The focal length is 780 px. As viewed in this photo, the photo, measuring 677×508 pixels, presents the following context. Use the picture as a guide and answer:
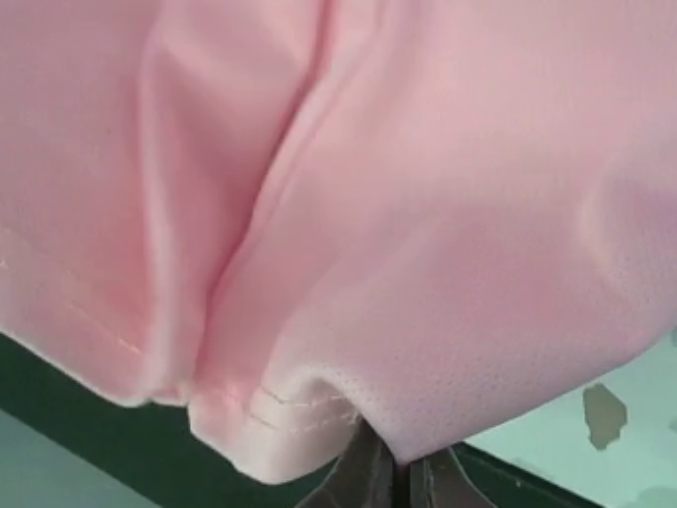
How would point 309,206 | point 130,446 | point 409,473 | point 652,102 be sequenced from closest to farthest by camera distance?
point 409,473 → point 652,102 → point 309,206 → point 130,446

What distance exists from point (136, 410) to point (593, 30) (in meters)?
0.240

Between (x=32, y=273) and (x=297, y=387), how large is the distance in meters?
0.067

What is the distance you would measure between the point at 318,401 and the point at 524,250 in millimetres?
46

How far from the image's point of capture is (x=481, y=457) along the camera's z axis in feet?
0.742

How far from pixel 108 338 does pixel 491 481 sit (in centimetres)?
12.3

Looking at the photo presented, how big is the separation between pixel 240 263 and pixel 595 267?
0.262 ft

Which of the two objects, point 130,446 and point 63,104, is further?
point 130,446

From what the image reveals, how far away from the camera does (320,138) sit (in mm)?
174

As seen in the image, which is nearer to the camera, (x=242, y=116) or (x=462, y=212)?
(x=462, y=212)

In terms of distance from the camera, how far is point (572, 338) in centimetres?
12.4

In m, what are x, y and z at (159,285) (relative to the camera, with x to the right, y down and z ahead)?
(-0.037, 0.007, 0.163)

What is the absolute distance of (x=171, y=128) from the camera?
0.582 feet

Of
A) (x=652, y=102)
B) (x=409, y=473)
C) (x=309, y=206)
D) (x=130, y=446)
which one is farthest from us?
(x=130, y=446)

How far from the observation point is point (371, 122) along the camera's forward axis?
0.554 ft

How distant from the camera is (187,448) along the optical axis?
309mm

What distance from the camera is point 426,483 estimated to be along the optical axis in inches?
4.04

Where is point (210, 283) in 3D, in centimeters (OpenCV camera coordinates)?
(-2.8, 0.7, 17.5)

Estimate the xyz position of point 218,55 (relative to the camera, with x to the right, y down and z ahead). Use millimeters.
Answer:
(-26, -43, 179)

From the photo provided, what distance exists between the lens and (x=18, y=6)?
18.3 centimetres

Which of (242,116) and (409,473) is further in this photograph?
(242,116)

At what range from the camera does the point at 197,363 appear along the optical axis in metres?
0.157

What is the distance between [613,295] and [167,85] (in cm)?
10.7
